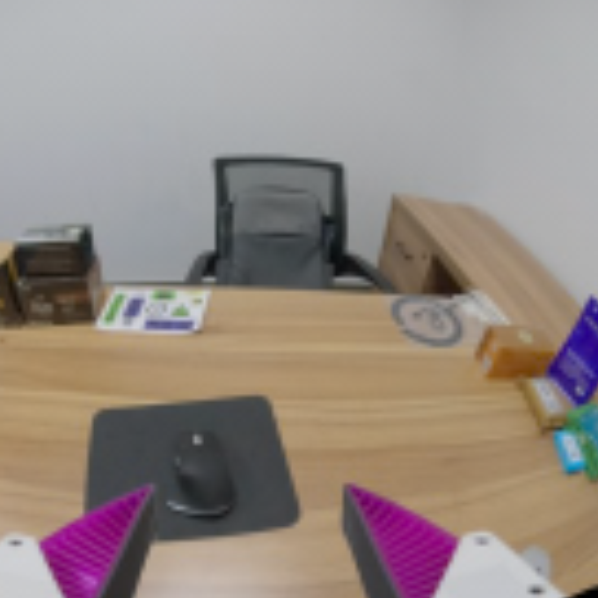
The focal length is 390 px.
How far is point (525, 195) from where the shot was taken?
51.39 inches

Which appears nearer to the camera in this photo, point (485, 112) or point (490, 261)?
point (490, 261)

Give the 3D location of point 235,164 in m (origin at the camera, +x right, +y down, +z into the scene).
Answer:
(-0.191, -0.433, 1.169)

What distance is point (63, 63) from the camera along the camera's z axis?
1276 millimetres

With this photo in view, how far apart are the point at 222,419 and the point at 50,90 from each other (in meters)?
1.786

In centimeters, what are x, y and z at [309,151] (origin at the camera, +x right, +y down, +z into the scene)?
(6.6, -69.3, 171.7)

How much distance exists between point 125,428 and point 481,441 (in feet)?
1.737

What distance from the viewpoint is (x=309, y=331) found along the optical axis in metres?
0.694

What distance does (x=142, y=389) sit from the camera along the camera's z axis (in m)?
0.529

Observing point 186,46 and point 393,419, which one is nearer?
point 393,419

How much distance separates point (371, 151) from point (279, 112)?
0.469 m

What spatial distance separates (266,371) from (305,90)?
143.5cm

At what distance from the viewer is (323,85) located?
1548mm

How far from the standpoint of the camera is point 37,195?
159.4cm

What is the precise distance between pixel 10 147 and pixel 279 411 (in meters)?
1.919

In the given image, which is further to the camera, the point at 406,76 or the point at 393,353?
the point at 406,76

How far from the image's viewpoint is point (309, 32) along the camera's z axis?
1403 millimetres

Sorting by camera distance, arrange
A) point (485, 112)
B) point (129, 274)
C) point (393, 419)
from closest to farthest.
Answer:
point (393, 419) → point (485, 112) → point (129, 274)

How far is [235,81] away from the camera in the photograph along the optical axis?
149.6 centimetres

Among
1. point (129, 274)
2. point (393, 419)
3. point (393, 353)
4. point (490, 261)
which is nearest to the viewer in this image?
point (393, 419)

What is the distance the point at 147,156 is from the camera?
1621 mm

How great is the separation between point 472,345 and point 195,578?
648 mm

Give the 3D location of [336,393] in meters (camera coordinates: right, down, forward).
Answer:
(0.059, 0.142, 0.575)
